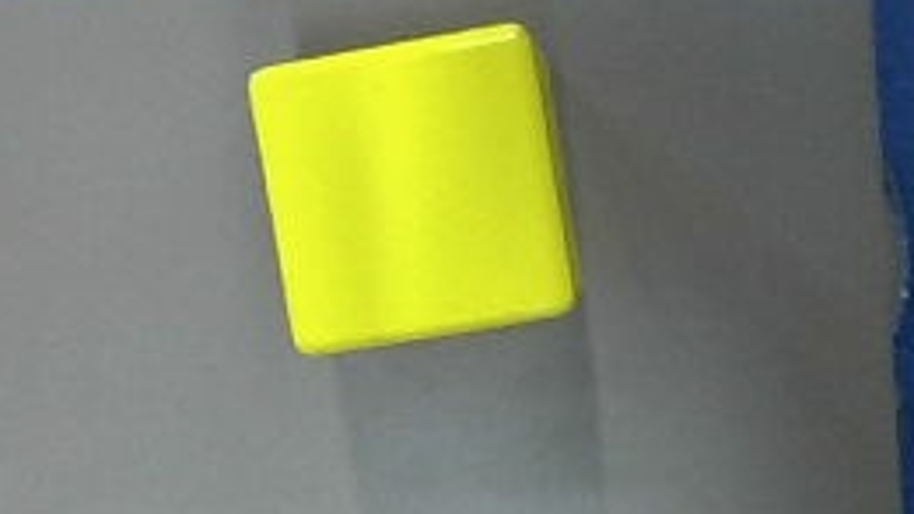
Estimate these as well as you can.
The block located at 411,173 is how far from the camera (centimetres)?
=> The camera sees the block located at 411,173 at a depth of 27.4 cm.
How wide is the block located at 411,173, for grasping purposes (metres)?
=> The true width of the block located at 411,173 is 0.050 m.
